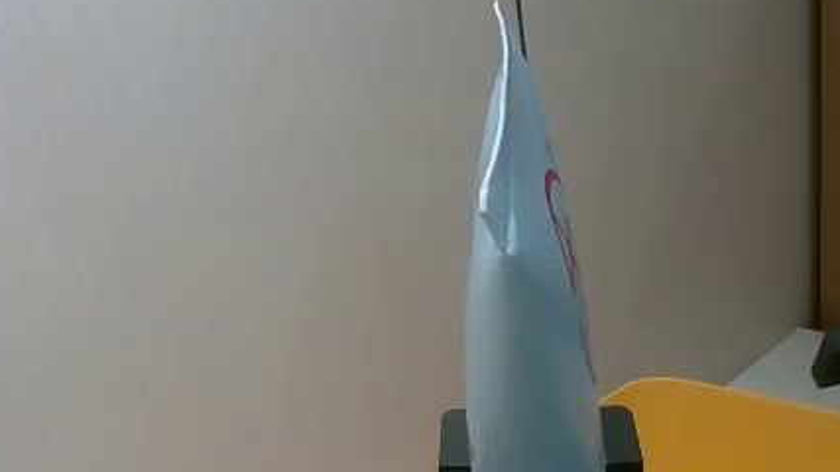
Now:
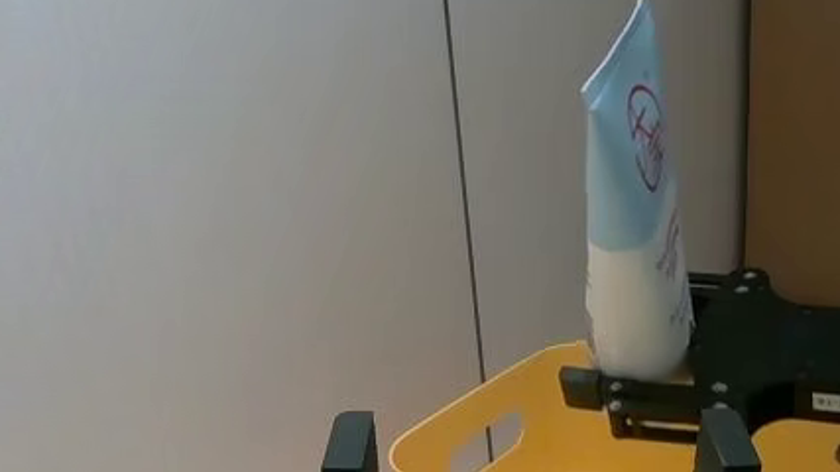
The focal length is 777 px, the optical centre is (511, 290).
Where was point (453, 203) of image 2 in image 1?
hidden
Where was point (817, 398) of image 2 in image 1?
moved
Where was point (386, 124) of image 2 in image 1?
[467, 166]
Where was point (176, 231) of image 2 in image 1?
[272, 280]
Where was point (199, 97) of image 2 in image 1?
[293, 151]
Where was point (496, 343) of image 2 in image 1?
hidden
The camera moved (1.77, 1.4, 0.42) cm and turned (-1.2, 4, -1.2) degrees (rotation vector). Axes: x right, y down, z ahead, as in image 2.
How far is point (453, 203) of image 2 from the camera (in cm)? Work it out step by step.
In image 1: hidden, so can't triangulate
Estimated depth: about 56.0 cm
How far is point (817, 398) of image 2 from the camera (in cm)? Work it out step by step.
In image 1: it moved, so can't triangulate
Estimated depth: about 29.8 cm
